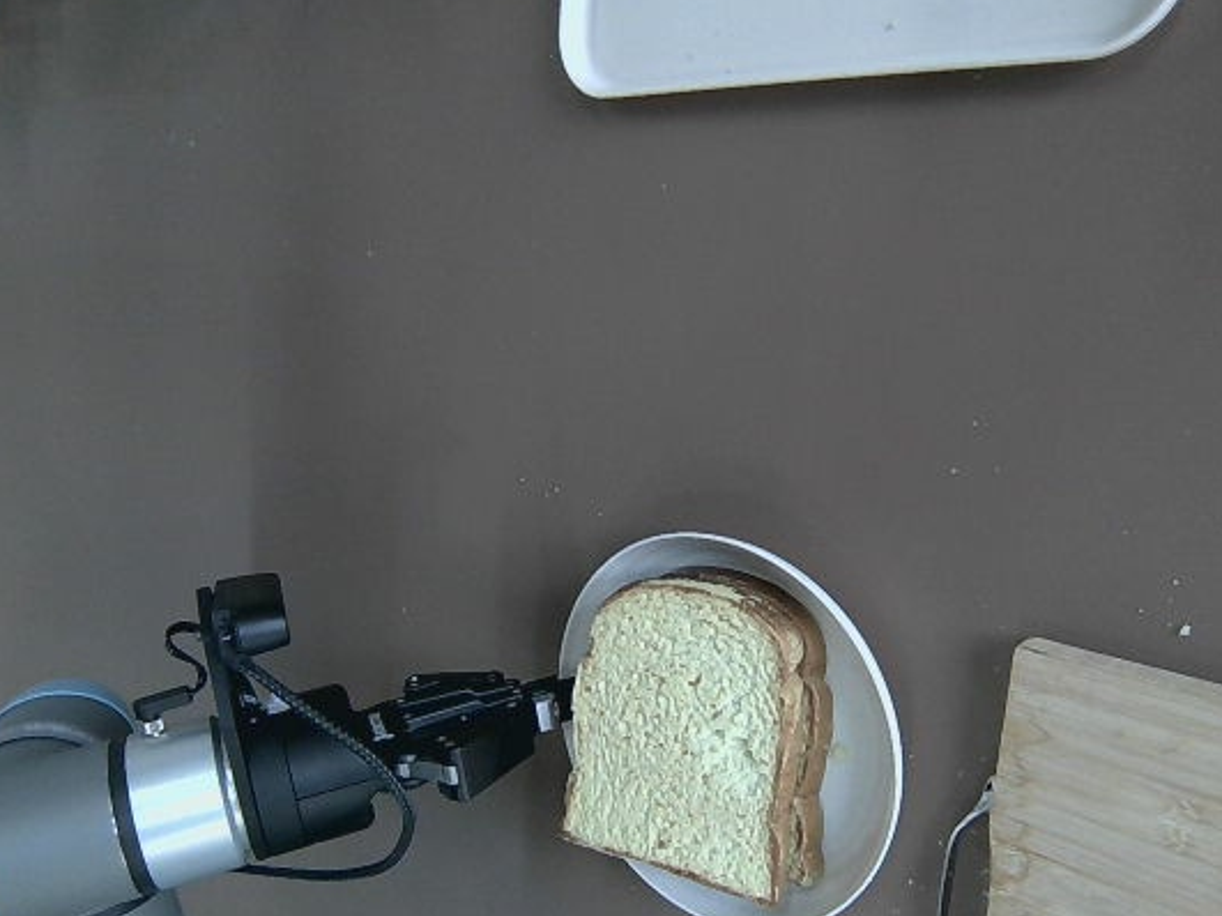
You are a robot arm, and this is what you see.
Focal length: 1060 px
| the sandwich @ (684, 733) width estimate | 12.6 cm |
